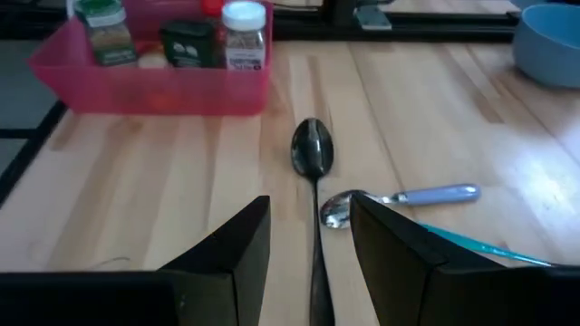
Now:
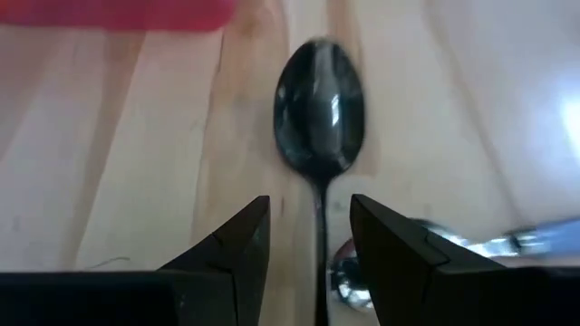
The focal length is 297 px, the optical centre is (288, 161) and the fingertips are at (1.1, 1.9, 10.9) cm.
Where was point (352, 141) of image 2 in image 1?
[327, 160]
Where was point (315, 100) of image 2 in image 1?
[309, 141]
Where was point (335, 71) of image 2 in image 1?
[318, 130]
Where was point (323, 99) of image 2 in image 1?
[313, 140]
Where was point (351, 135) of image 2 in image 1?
[326, 157]
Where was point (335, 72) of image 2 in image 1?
[318, 130]
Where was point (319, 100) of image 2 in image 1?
[311, 141]
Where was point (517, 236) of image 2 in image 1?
[398, 195]
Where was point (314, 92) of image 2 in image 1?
[309, 139]
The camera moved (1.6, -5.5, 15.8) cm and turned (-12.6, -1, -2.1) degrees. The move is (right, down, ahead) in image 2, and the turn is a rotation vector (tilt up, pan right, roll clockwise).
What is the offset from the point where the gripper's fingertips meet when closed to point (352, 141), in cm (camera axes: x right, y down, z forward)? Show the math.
Same point in image 1: (327, 160)
Lens distortion: small
Corrected for the turn = (327, 160) rotated by (12.6, 1, 2.1) degrees = (335, 95)
Shift in y = 95 − 141 = -46 px
Pixels from centre = 95 − 161 = -66 px
Depth = (focal length × move down − pixels from centre × move ahead) / shift = (297 × (-5.5) − (-66) × 15.8) / (-46) = (-1633.5 − (-1042.8)) / (-46) = -590.7 / (-46) = 12.8 cm
Right of the camera = (x − centre x) × depth / focal length = (352 − 288) × 12.8 / 297 = 2.8 cm
Down from the camera = (y − centre y) × depth / focal length = (141 − 161) × 12.8 / 297 = -0.9 cm
From the fingertips = (right, down, depth) − fingertips = (2.8, -0.9, 12.8) − (1.1, 1.9, 10.9) = (1.7, -2.8, 1.9) cm
Between the fingers? no
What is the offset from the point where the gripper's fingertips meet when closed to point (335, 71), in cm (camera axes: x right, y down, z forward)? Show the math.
Same point in image 1: (318, 130)
Lens distortion: small
Corrected for the turn = (318, 130) rotated by (12.6, 1, 2.1) degrees = (327, 62)
Shift in y = 62 − 71 = -9 px, too small to triangulate
Depth by eye ≈ 13.3 cm
Right of the camera = (x − centre x) × depth / focal length = (335 − 288) × 13.3 / 297 = 2.1 cm
Down from the camera = (y − centre y) × depth / focal length = (71 − 161) × 13.3 / 297 = -4.0 cm
From the fingertips = (right, down, depth) − fingertips = (2.1, -4.0, 13.3) − (1.1, 1.9, 10.9) = (1.0, -5.9, 2.4) cm
Between the fingers? no
